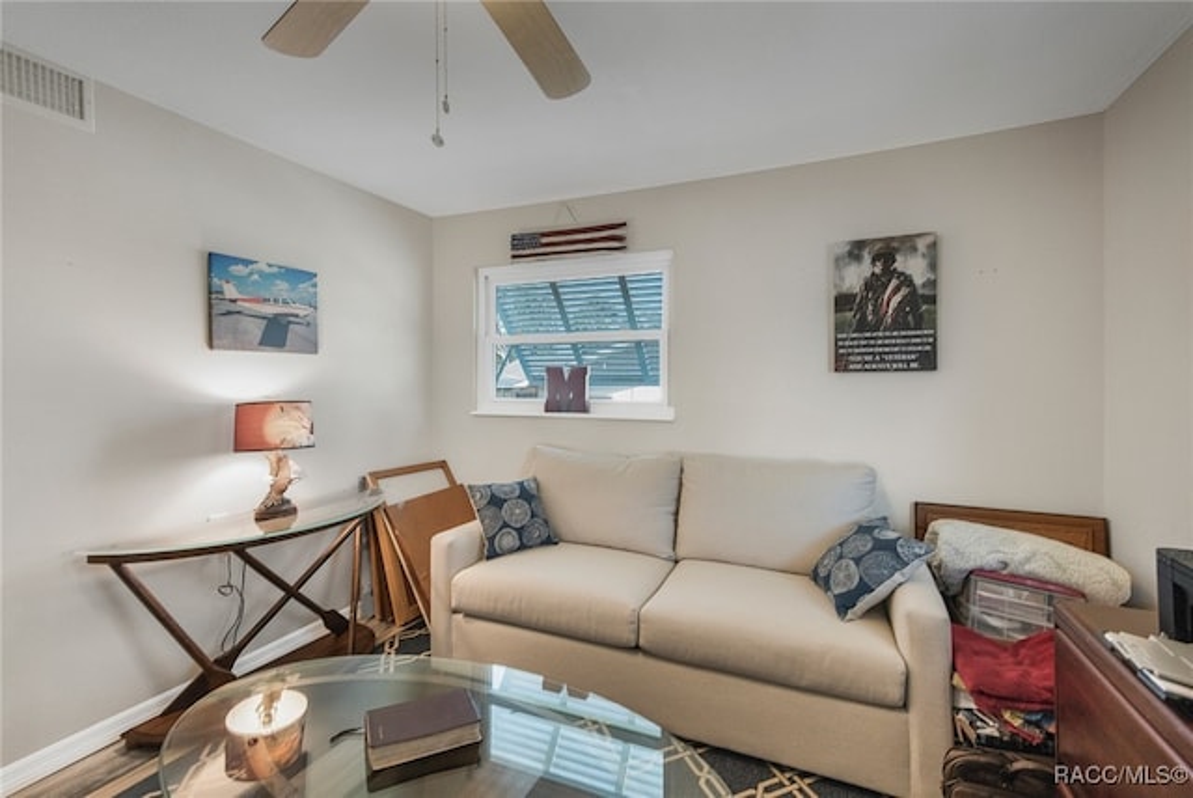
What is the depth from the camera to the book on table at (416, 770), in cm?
128.5
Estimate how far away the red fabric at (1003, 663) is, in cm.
160.0
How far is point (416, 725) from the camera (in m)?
1.317
